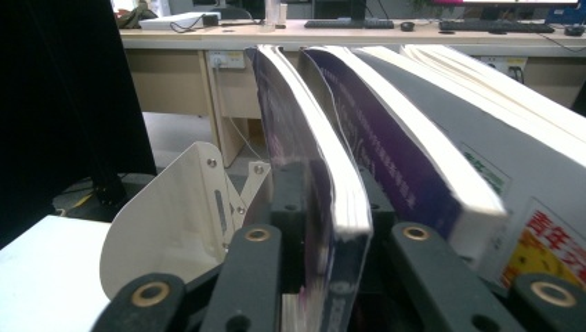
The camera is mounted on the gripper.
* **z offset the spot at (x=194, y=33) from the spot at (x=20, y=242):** 39 inches
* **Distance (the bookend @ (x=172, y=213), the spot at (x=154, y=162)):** 51 inches
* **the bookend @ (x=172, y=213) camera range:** 10 inches
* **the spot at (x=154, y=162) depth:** 56 inches
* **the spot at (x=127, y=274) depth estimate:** 8 inches
